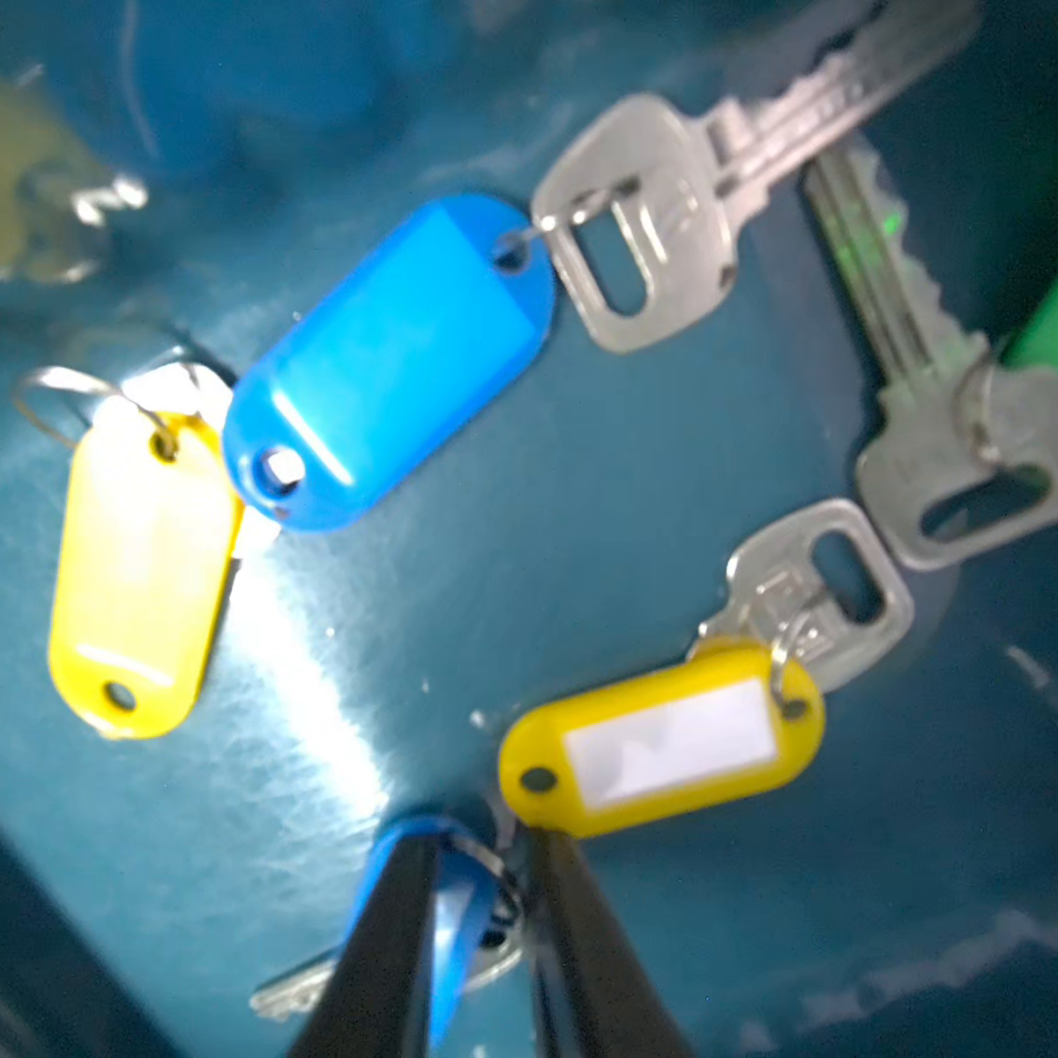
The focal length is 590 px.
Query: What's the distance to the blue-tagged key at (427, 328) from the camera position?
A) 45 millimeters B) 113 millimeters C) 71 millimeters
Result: C) 71 millimeters
